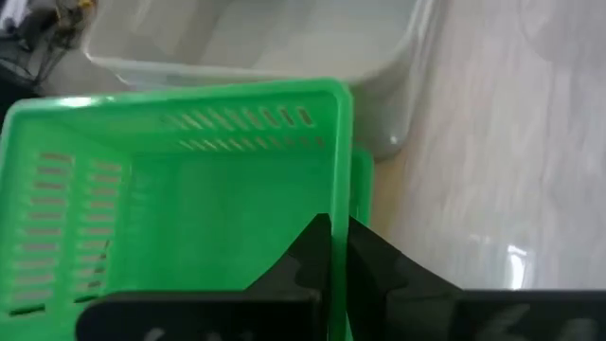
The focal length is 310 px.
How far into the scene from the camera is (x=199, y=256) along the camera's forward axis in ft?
0.561

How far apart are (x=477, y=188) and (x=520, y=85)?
88mm

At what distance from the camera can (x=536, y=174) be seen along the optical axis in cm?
21.0

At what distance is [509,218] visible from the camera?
0.681 feet

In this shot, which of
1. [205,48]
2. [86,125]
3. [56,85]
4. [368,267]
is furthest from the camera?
[56,85]

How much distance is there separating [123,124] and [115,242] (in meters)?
0.076

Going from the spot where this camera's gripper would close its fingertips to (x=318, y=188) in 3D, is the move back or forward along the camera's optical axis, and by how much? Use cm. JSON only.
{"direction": "forward", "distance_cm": 5.1}

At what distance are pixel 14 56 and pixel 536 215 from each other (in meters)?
3.187

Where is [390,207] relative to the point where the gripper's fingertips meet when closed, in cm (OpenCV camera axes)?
(5.6, 0.8, 12.9)

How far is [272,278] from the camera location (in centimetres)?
6.2

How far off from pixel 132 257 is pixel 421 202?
0.200 m

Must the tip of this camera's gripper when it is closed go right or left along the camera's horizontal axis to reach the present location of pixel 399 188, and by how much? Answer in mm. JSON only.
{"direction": "right", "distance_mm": 63}

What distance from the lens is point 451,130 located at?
24.0 centimetres

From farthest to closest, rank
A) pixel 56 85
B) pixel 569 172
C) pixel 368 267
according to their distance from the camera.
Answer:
pixel 56 85 > pixel 569 172 > pixel 368 267

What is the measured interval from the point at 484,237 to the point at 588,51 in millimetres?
157

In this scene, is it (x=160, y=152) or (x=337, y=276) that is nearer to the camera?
(x=337, y=276)

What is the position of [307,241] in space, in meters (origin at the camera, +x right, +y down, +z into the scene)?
(0.000, 0.018, 0.082)

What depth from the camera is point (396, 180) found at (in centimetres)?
24.3

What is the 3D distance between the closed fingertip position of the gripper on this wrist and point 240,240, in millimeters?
74

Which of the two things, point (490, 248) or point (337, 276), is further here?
point (490, 248)

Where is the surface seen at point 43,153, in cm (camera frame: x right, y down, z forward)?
(-13.1, -1.0, 15.1)

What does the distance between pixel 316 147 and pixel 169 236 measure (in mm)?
101

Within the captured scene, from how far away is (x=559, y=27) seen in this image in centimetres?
23.4

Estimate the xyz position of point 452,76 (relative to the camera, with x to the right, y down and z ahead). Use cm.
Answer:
(12.2, -8.1, 25.3)

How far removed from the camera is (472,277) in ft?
0.672

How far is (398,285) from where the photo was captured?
5.9 cm

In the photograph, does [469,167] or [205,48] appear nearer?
[469,167]
